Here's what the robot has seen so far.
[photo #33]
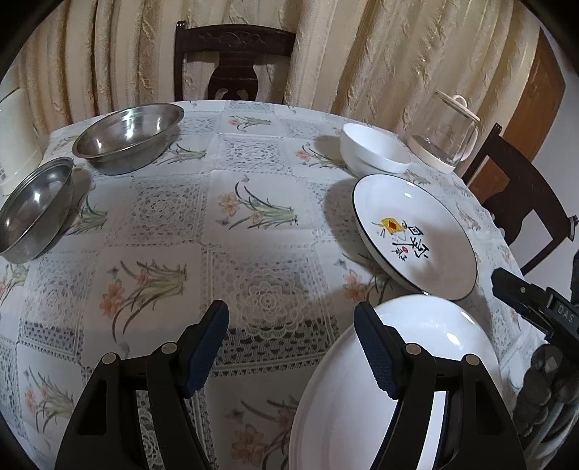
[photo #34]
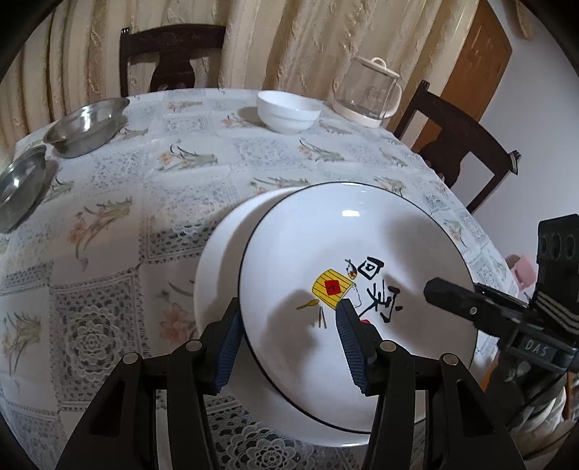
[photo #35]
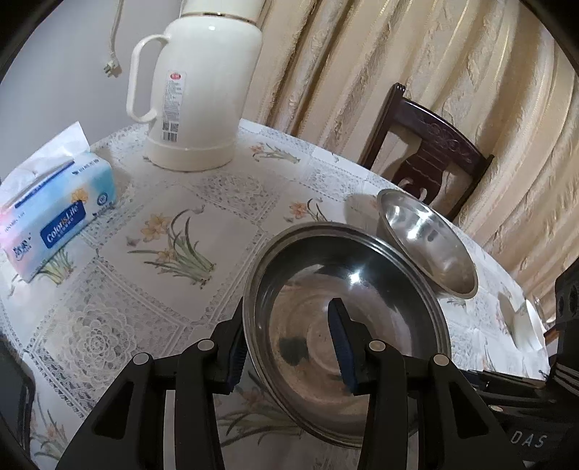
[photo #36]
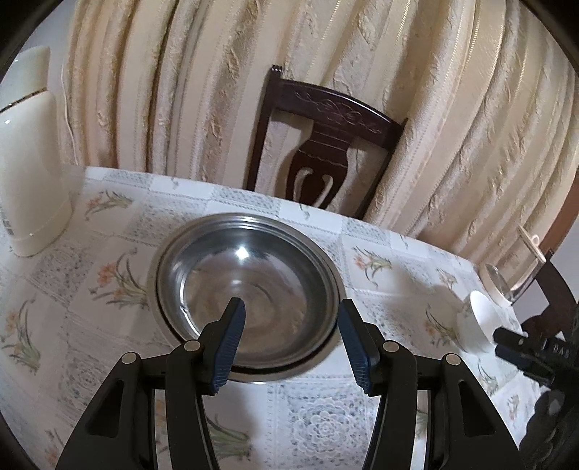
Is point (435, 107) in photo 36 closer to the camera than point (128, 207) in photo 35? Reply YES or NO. NO
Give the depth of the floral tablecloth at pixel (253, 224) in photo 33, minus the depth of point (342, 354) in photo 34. 0.080 metres
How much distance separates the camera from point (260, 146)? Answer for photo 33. About 0.300 metres
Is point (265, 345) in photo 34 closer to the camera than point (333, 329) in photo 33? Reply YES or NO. YES
